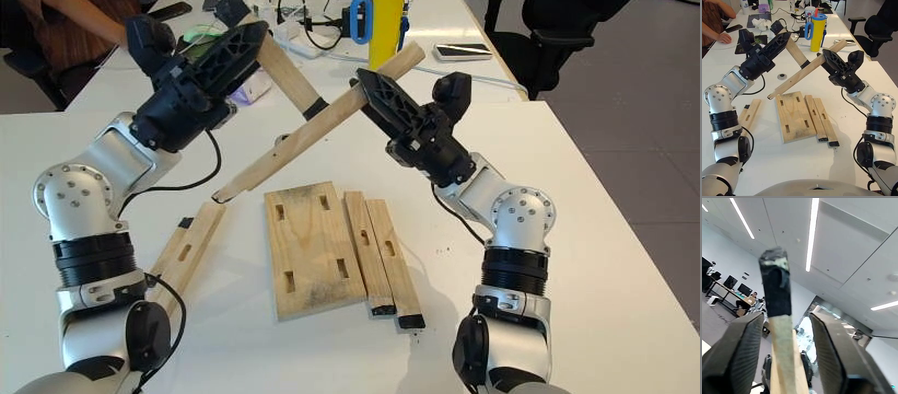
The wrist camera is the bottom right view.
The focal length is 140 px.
Between point (863, 385) and point (747, 325), which is at greater depth? Use a full sentence.
From the camera's viewpoint, the farther of point (863, 385) and point (747, 325) is point (747, 325).
Tell me how far into the scene the leg at (782, 342) sits, measured from the camera. Use a full sentence.
As far as I can tell, the leg at (782, 342) is 0.065 m from the camera.
In three-dimensional space, how far apart are the leg at (782, 342) and point (807, 388)? Use a full sentence.
The direct distance between the leg at (782, 342) and point (807, 388) works out to 0.152 m.
Tell me the distance from the viewpoint to point (766, 295). Use a full sentence.
Along the camera's viewing axis, point (766, 295) is 0.062 m out.
Depth to point (782, 379), please. Use a full sentence.
Point (782, 379) appears at a camera distance of 0.075 m.
